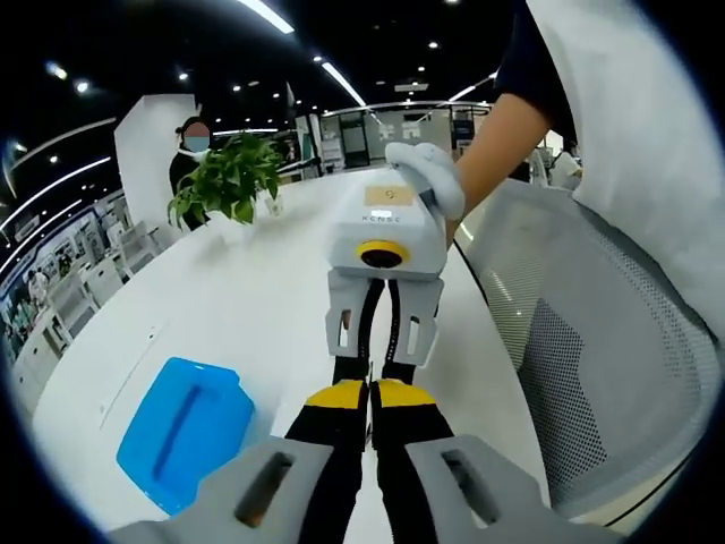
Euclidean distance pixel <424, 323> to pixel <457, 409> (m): 0.10
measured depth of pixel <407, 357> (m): 0.15
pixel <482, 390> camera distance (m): 0.19
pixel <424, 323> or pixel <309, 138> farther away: pixel <309, 138>
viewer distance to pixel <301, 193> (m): 1.22
